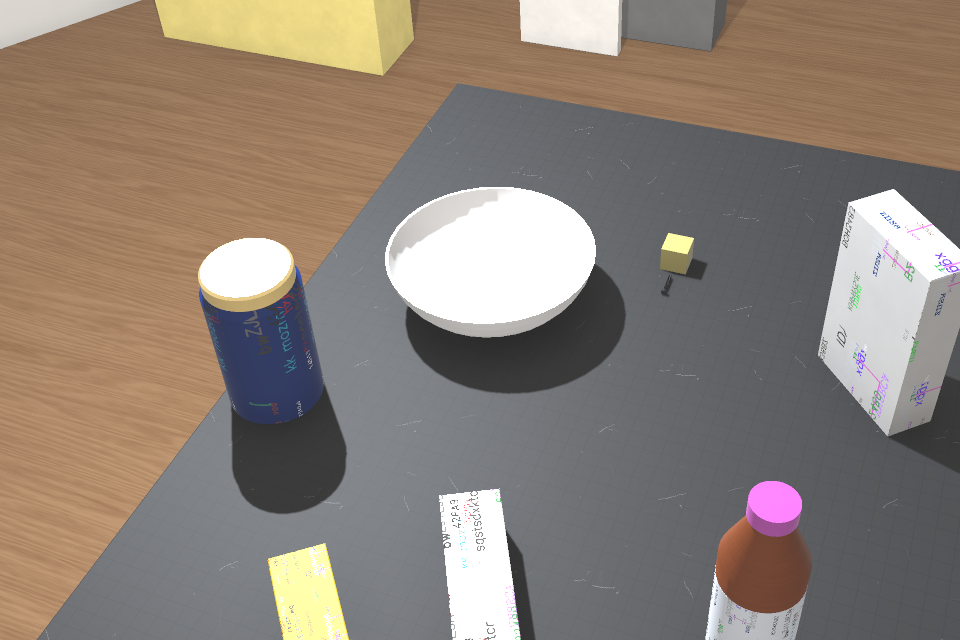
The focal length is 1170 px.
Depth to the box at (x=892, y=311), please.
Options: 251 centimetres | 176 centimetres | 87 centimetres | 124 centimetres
87 centimetres
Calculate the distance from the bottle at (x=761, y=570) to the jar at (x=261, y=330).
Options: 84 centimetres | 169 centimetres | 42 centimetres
42 centimetres
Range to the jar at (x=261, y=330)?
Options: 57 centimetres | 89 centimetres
89 centimetres
